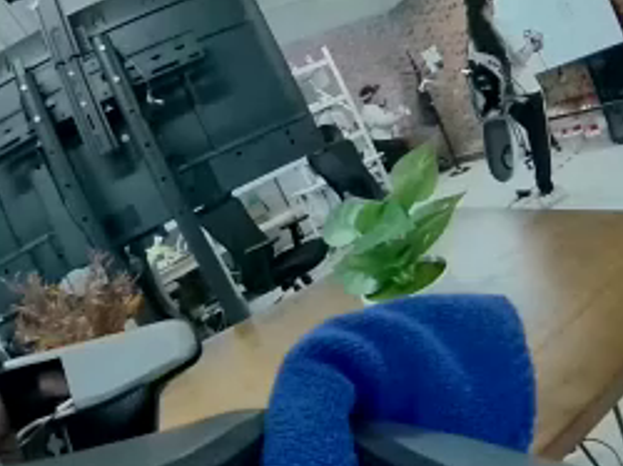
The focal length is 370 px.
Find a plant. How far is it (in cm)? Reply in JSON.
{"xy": [392, 240], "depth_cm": 36.1}
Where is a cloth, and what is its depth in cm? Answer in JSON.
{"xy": [397, 355], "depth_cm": 10.6}
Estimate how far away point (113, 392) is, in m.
0.16
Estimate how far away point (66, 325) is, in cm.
52.8
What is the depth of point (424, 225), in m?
0.36
